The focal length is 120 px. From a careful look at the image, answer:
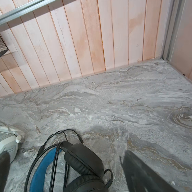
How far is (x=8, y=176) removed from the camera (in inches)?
13.22

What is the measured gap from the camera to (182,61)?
60.3cm

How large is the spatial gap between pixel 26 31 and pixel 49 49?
138 mm

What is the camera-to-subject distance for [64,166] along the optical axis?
13.73 inches

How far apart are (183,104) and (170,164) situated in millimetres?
195

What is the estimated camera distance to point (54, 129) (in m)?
0.438

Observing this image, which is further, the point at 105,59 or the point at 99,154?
the point at 105,59

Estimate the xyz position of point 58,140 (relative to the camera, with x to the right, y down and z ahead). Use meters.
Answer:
(-0.135, 0.152, 0.404)

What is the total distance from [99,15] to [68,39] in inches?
6.76

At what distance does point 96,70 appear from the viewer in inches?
26.99

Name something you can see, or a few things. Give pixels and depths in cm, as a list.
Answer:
- blue-lined headband (41, 170): 31.7 cm

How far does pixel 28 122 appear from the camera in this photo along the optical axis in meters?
0.480

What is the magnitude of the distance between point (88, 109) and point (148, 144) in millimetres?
218

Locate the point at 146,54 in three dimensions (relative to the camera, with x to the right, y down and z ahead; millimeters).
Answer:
(245, -201, 668)

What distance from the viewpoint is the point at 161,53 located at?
669 millimetres

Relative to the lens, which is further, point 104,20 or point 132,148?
point 104,20

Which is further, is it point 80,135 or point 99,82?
point 99,82

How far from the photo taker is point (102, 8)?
0.507 m
